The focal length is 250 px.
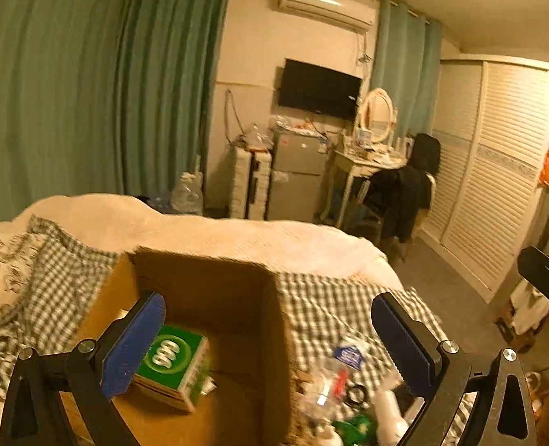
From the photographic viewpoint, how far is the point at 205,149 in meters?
2.14

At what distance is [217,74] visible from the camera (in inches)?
73.32

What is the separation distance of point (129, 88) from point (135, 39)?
1.616 ft

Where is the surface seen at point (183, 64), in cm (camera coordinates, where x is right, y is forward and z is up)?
(-78.5, 177.2, 138.6)

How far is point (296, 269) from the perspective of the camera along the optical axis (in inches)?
23.09

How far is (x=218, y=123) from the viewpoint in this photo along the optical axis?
6.740ft

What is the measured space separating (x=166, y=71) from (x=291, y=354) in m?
2.34

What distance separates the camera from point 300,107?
80.46 inches

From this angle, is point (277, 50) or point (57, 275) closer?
point (57, 275)

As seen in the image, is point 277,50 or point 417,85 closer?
point 277,50

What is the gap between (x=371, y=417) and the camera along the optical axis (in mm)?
264

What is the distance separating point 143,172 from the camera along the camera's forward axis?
2.15 meters

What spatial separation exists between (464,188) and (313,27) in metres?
2.06

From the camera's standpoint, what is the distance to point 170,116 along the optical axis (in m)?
1.99

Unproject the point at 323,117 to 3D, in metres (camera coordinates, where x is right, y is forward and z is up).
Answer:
(0.452, 2.141, 0.969)

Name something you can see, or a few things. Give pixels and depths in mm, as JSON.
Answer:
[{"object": "open cardboard box", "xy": [196, 281], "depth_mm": 372}, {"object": "green box", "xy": [174, 366], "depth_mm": 250}, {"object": "checked blanket", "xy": [318, 301], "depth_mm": 495}]

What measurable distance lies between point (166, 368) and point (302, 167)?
6.108ft

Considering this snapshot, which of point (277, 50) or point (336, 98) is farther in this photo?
point (336, 98)
